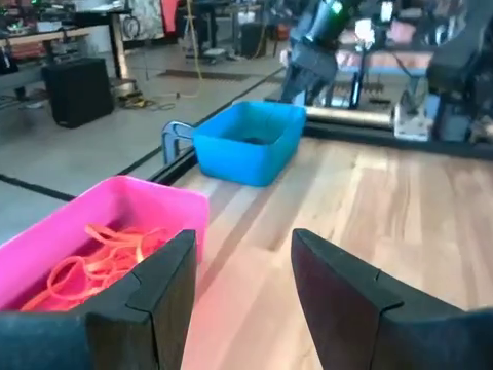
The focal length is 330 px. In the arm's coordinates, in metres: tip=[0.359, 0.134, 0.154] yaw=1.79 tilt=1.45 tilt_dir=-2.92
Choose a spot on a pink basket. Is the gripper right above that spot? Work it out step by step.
Pink basket: at (144, 206)
Where the gripper would land: below the picture
Error right in the picture ~ -0.095 m
Error up in the picture ~ 0.226 m
Picture right, in the arm's axes = (cos(yaw), sin(yaw)) = (cos(1.79), sin(1.79)) = (-0.217, 0.976)
Picture up, in the arm's axes = (-sin(yaw), cos(yaw)) = (-0.976, -0.217)
Move = error right * picture right + error up * picture up = -0.095 * (-0.217, 0.976) + 0.226 * (-0.976, -0.217) = (-0.200, -0.142) m
New position = tip + move = (0.359, 0.134) + (-0.200, -0.142) = (0.159, -0.008) m
Length of the move = sqrt((-0.200)**2 + (-0.142)**2) = 0.245 m
Lined up (within 0.02 m)? 0.245 >= 0.02, so no
